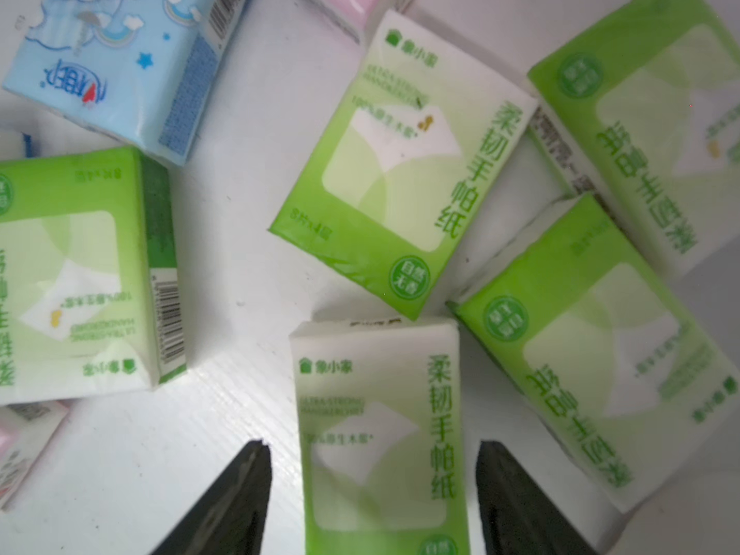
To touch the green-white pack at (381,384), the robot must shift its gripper 0.1 inches to the right, 0.8 inches up and 0.3 inches forward.
